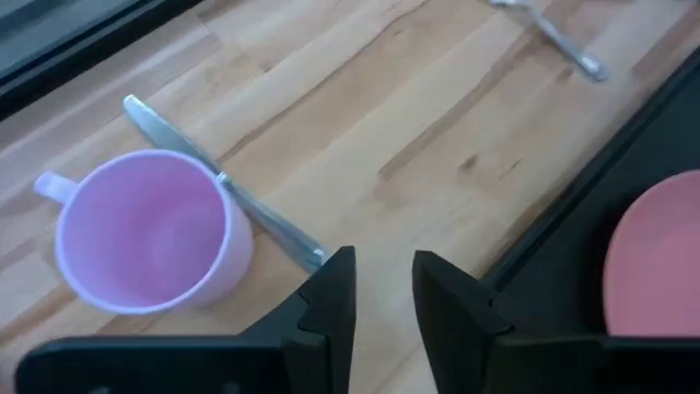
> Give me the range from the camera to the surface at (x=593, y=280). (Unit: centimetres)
~28.7 cm
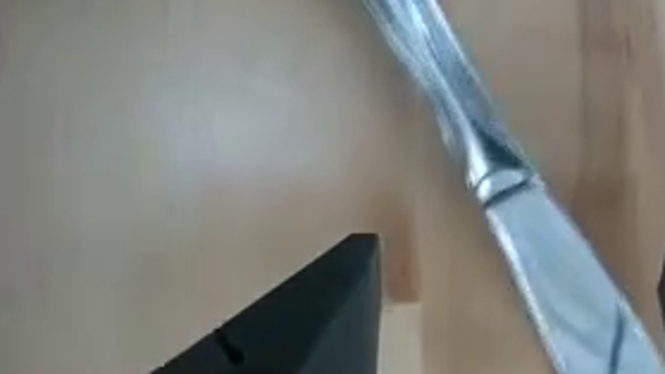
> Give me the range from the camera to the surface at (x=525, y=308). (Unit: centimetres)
~15.2 cm
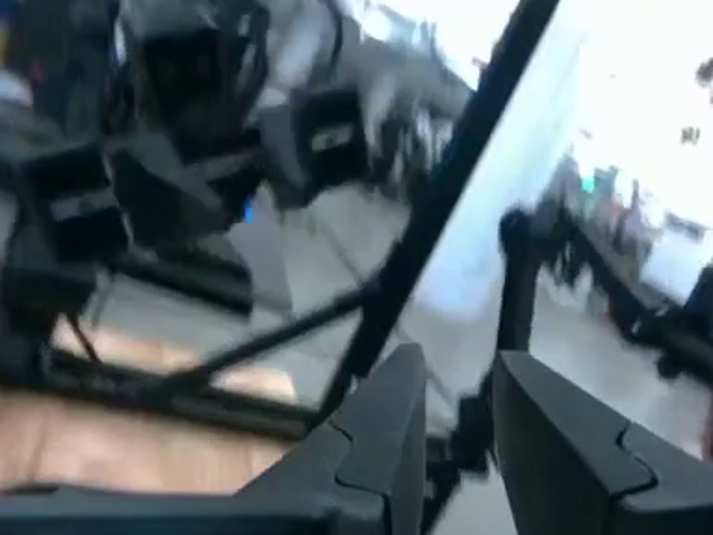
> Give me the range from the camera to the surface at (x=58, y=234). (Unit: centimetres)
~32.8 cm
